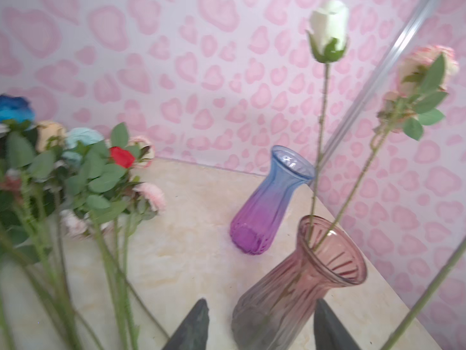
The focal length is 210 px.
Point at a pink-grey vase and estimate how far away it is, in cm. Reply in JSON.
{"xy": [274, 309], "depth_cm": 29.1}
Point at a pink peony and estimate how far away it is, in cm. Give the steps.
Location: (149, 190)
Edges: (141, 183), (164, 208)
Size in the image = √((164 - 141)² + (208 - 183)²) = 34 px
Real size ≈ 6.3 cm
Distance from the camera = focal length · real size / size in the image = 210 · 6.3 / 34 = 38.9 cm
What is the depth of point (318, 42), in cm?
26.2
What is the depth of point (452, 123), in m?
0.64
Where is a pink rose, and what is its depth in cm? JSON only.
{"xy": [421, 58], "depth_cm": 31.4}
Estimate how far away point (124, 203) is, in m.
0.37
